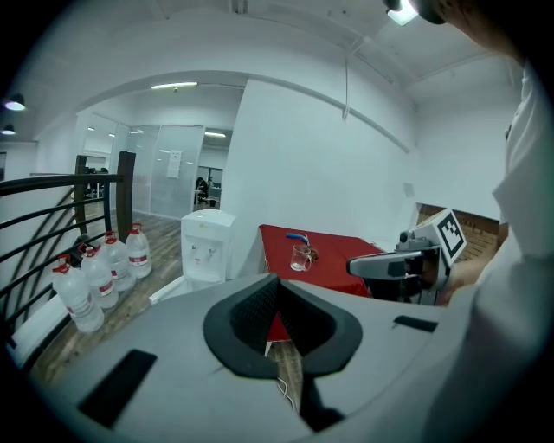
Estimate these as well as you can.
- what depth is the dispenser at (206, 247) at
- 2.4 feet
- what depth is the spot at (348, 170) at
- 4.1 feet
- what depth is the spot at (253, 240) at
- 4.0 feet
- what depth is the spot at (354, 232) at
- 4.6 feet
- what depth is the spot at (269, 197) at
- 3.8 feet
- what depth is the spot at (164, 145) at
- 7.9 feet
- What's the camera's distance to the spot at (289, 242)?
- 3.0 feet
